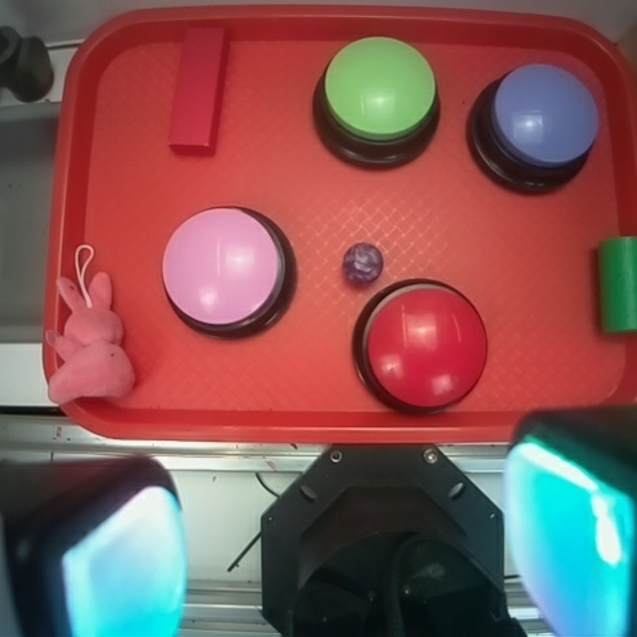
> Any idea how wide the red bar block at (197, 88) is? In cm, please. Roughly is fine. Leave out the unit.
3
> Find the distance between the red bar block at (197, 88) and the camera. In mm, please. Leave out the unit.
294
